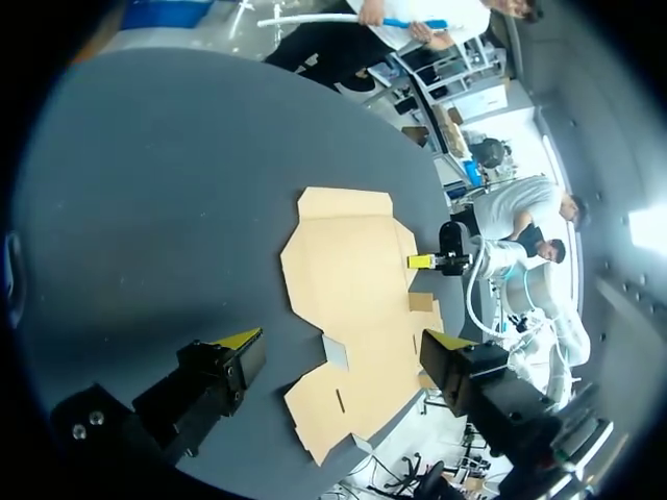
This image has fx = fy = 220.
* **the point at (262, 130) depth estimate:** 236mm
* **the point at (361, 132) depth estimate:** 405mm
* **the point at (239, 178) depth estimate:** 210mm
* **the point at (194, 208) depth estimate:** 171mm
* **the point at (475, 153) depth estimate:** 3124mm
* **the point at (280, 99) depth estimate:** 263mm
